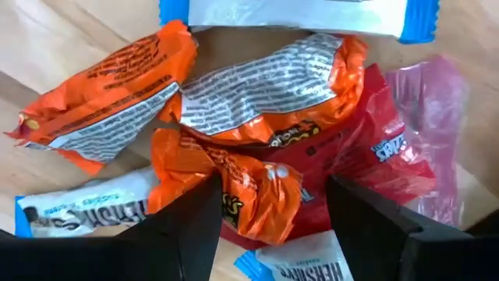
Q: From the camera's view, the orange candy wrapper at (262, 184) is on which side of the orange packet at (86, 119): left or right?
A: right
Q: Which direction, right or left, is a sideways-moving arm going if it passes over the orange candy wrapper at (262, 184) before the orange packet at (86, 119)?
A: left
